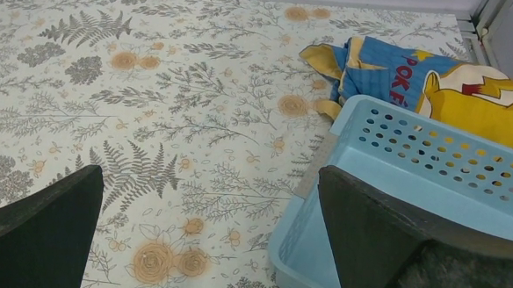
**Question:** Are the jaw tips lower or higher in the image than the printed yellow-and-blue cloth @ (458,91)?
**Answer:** lower

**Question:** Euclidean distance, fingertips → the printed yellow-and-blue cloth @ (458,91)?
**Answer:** 43.6 centimeters

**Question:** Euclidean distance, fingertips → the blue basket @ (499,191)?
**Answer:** 37.5 centimeters

